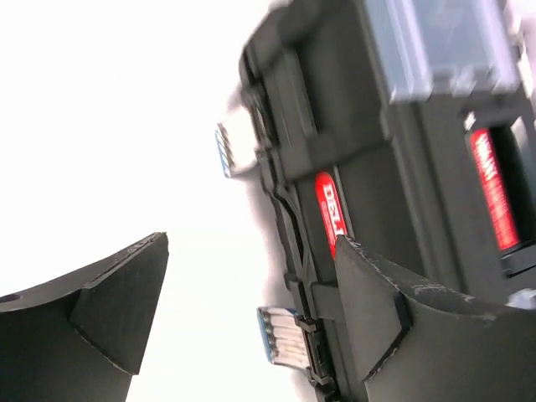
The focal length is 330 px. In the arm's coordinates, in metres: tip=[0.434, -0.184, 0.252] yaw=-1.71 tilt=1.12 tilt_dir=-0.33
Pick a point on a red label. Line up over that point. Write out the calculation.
Red label: at (481, 140)
Spot straight below the gripper: (182, 257)
Error right in the picture ≈ 0.191 m
Error up in the picture ≈ 0.084 m
Picture right, in the arm's axes = (cos(yaw), sin(yaw)) = (cos(-1.71), sin(-1.71)) = (-0.139, -0.990)
Picture up, in the arm's axes = (-sin(yaw), cos(yaw)) = (0.990, -0.139)
Move = error right × picture right + error up × picture up = 0.191 × (-0.139, -0.990) + 0.084 × (0.990, -0.139) = (0.057, -0.201) m
Goal = tip + move = (0.434, -0.184) + (0.057, -0.201) = (0.491, -0.385) m
Length of the move = √(0.057² + (-0.201)²) = 0.209 m
Lined up to begin with (within 0.02 m)? 0.209 ≥ 0.02, so no
